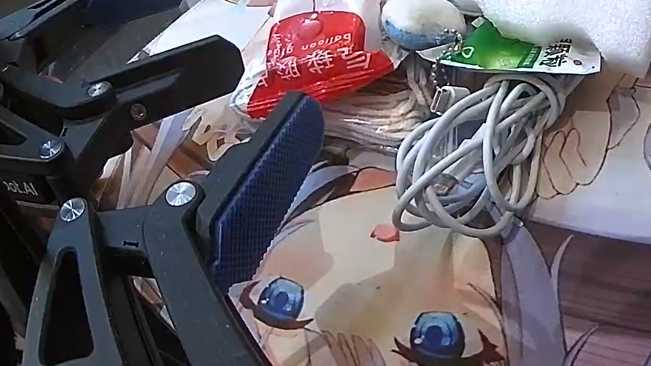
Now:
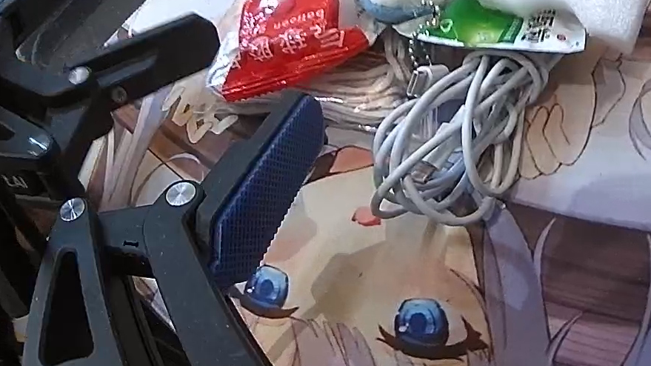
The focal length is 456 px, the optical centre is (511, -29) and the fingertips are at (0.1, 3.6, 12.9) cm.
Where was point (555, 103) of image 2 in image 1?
[572, 127]
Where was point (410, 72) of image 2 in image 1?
[432, 96]
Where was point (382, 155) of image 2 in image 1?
[404, 170]
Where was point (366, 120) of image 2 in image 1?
[388, 141]
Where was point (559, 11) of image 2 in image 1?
[575, 39]
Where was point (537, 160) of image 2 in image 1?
[554, 181]
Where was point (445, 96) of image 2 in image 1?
[466, 116]
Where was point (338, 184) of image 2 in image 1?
[358, 203]
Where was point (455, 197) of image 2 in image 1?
[474, 214]
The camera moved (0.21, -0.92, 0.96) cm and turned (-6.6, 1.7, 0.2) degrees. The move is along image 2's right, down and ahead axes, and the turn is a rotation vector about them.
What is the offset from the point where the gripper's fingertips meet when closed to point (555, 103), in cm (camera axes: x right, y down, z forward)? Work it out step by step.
Match in image 1: (572, 127)
Lens distortion: too large to triangulate
Estimated depth ≈ 17.6 cm
Right of the camera ≈ 1.8 cm
Down from the camera ≈ 5.3 cm
Offset = (right, down, depth) − fingertips = (1.8, 5.3, 17.6) − (0.1, 3.6, 12.9) = (1.7, 1.7, 4.7) cm
Would the fingertips close on that exact spot? no
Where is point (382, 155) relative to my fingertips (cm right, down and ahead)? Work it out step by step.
Match in image 1: (404, 170)
Lens distortion: noticeable, but triangulation still works here
With the camera's turn undone = (404, 170) rotated by (6.6, -1.7, -0.2) degrees = (395, 112)
Parallax in y = 112 − 155 = -43 px
Pixels from centre = 112 − (-29) = 141 px
Depth = (focal length × move down − pixels from centre × move ahead) ÷ parallax = (456 × (-0.92) − 141 × 0.96) ÷ (-43) = (-419.52 − 135.36) ÷ (-43) = -554.88 ÷ (-43) = 12.9 cm
Right of the camera ≈ -4.0 cm
Down from the camera ≈ 5.7 cm
Offset = (right, down, depth) − fingertips = (-4.0, 5.7, 12.9) − (0.1, 3.6, 12.9) = (-4.1, 2.1, 0.0) cm
Would the fingertips close on that exact spot? no
